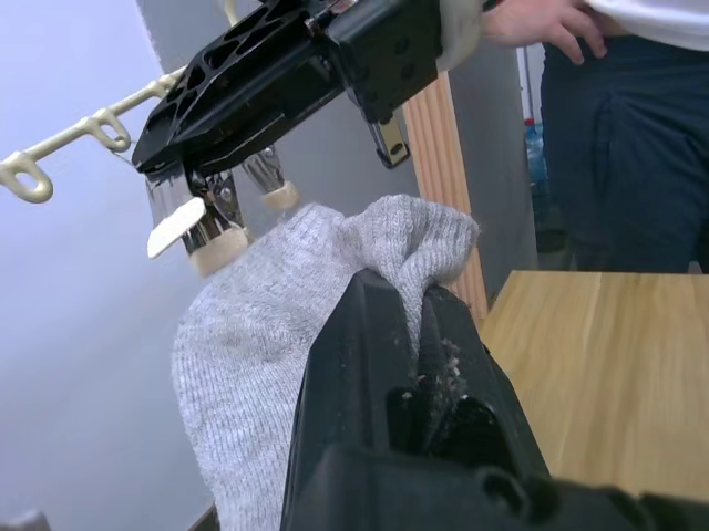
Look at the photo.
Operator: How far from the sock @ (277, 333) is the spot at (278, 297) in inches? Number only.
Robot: 0.5
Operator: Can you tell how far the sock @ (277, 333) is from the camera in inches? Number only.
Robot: 4.1
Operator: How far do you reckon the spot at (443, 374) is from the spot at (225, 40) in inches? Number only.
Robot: 4.9
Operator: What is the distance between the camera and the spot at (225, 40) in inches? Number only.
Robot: 5.4
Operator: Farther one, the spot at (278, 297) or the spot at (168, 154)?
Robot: spot at (168, 154)
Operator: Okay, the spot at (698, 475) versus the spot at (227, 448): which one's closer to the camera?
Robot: spot at (227, 448)
